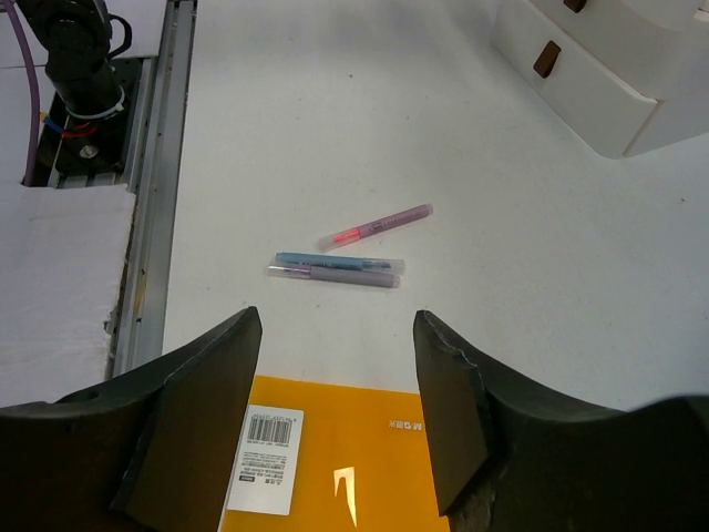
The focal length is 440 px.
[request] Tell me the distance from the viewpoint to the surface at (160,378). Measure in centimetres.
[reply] 8.6
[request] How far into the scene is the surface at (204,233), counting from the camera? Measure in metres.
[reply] 0.426
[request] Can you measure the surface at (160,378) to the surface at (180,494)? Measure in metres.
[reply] 0.023
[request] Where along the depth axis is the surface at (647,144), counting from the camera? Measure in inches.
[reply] 18.9
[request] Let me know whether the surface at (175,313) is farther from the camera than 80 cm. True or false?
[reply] False
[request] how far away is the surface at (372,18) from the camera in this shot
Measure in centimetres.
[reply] 63.7
